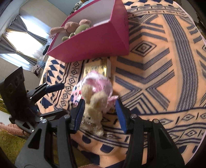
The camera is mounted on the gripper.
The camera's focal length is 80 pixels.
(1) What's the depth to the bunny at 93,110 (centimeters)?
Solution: 12.7
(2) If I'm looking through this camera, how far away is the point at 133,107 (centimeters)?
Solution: 14.6
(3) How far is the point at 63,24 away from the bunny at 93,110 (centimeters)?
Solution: 41.4
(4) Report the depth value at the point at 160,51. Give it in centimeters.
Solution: 13.5
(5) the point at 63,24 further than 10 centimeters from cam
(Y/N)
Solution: Y
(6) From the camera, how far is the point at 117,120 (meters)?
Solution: 0.153
